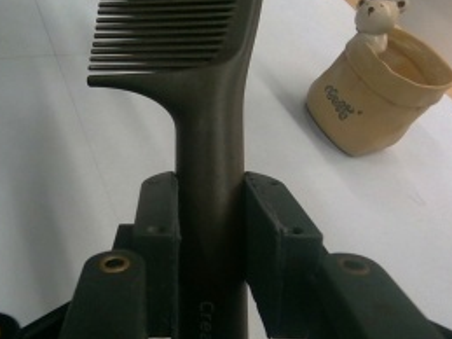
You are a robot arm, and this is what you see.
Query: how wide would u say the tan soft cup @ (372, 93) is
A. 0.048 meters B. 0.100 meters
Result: B. 0.100 meters
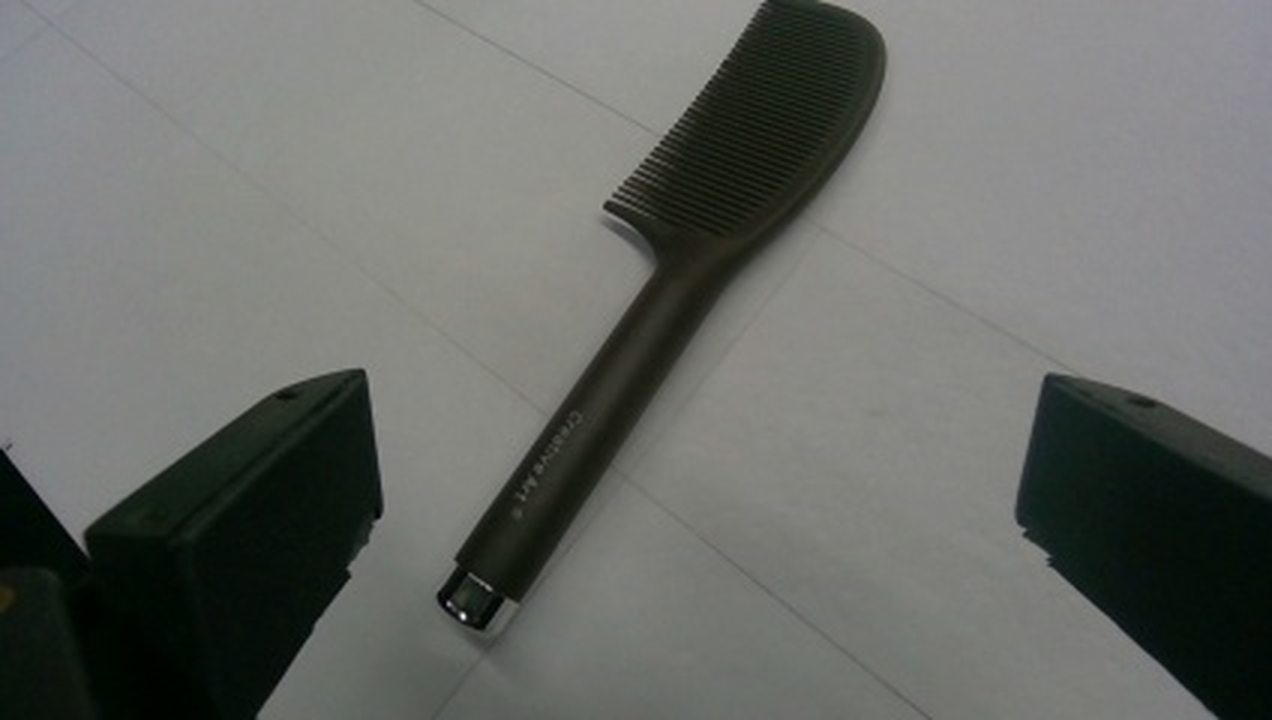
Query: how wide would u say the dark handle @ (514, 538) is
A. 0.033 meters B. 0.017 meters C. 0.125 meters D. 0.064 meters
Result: B. 0.017 meters
